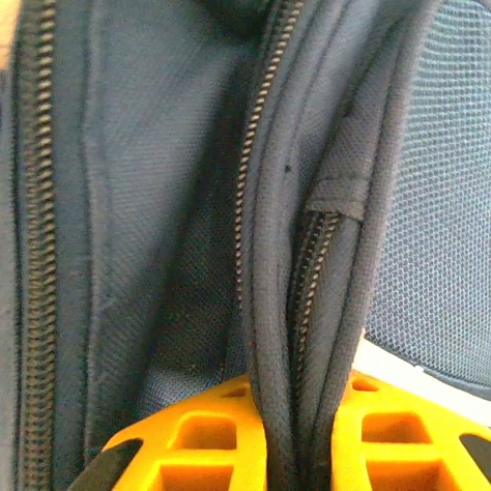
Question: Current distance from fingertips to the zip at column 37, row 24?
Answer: about 85 millimetres

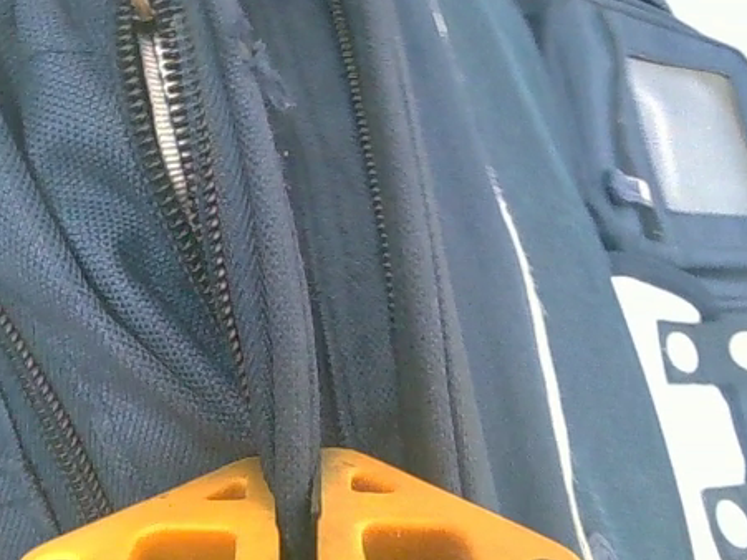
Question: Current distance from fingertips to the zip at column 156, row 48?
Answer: about 66 millimetres

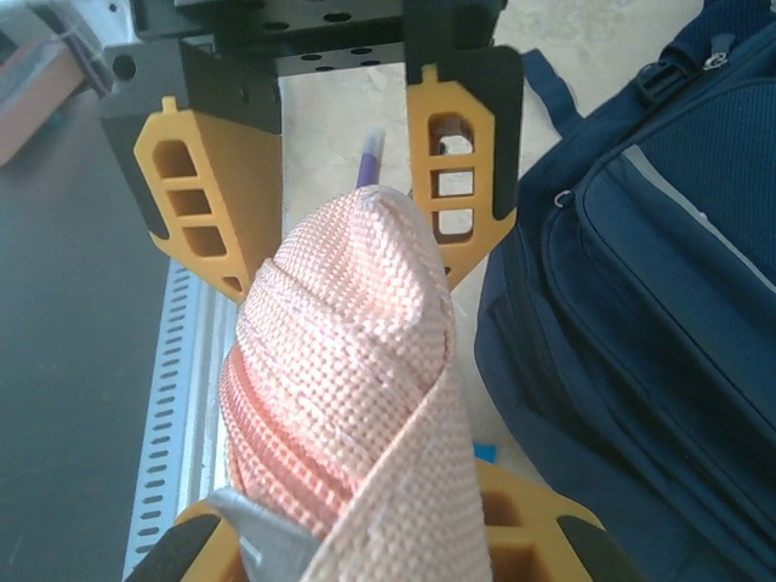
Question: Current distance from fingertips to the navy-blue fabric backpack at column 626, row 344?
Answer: about 188 millimetres

